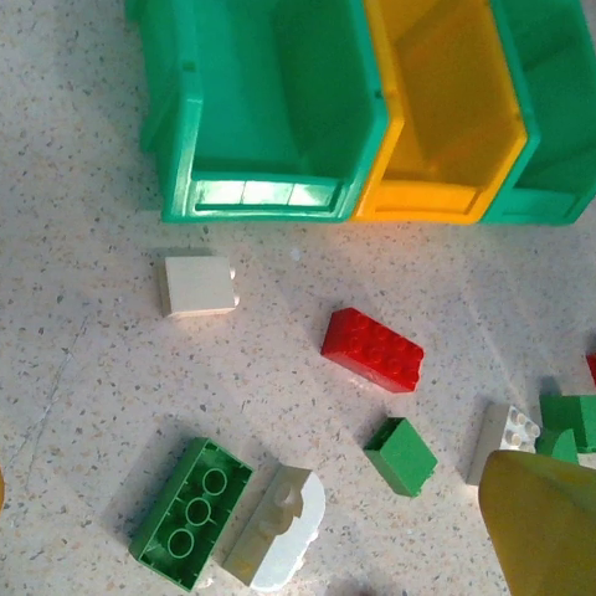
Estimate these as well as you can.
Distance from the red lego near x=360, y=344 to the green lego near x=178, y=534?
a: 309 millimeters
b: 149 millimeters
b
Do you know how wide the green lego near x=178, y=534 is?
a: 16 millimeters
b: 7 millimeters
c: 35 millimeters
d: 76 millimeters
c
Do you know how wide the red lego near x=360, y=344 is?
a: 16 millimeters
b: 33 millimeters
b
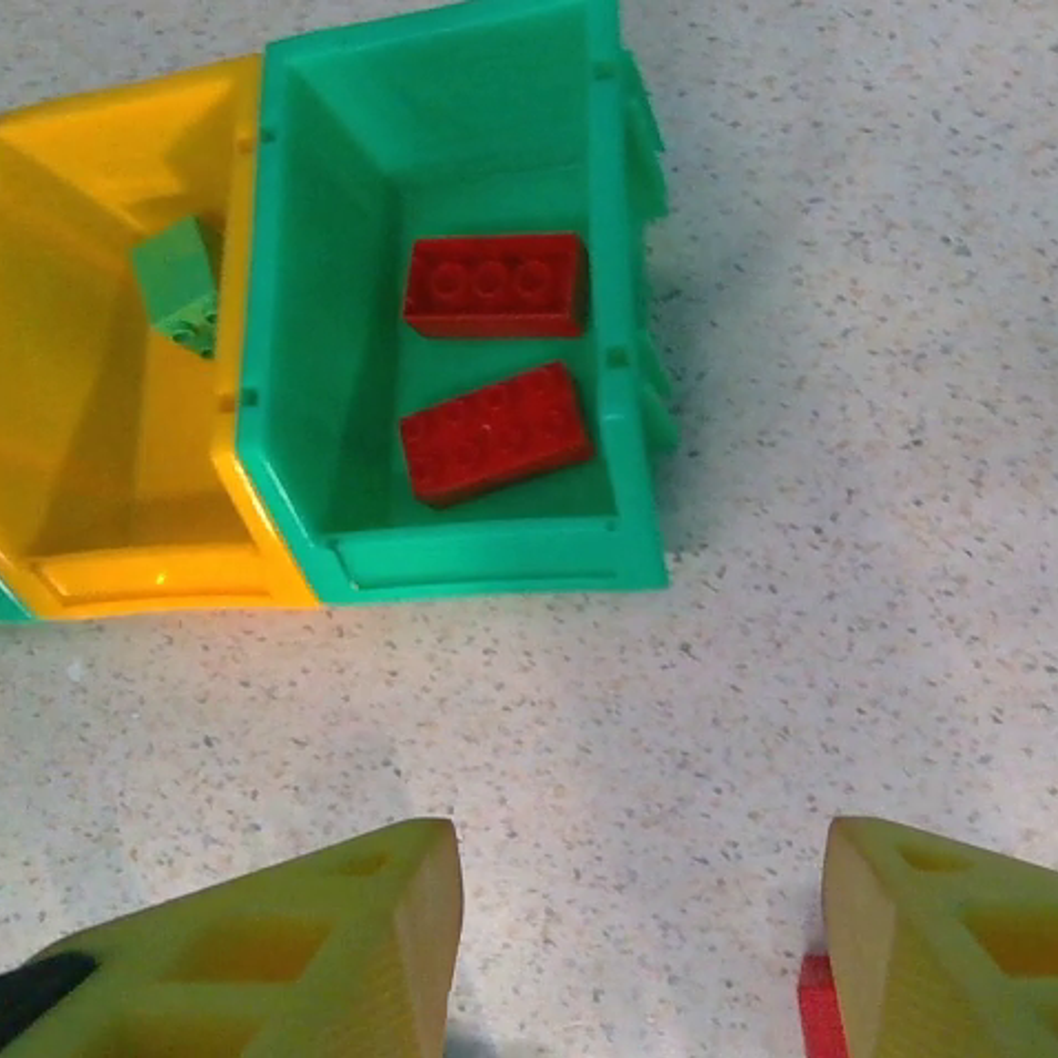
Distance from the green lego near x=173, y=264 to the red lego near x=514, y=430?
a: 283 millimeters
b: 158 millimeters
b
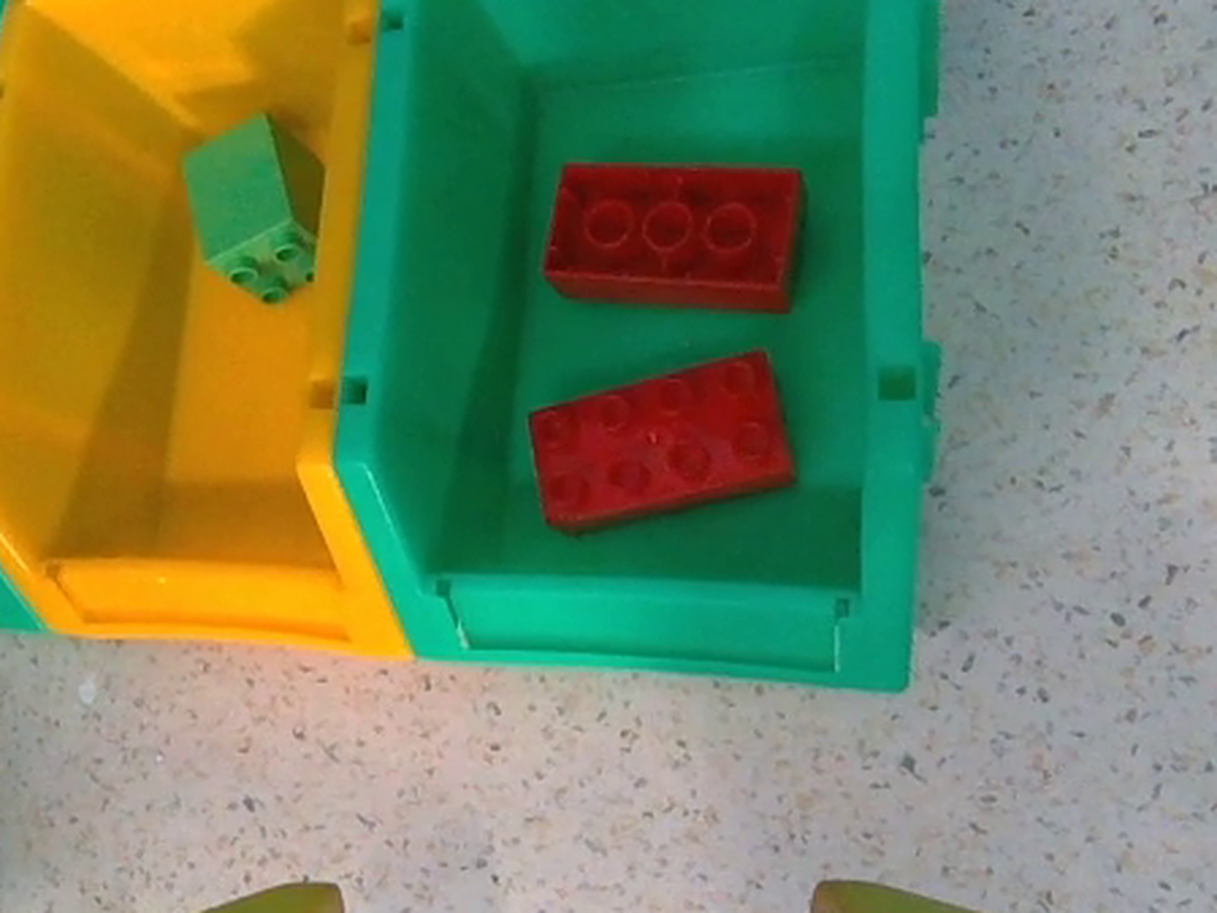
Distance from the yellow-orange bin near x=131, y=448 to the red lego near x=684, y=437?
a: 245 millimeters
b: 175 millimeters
b
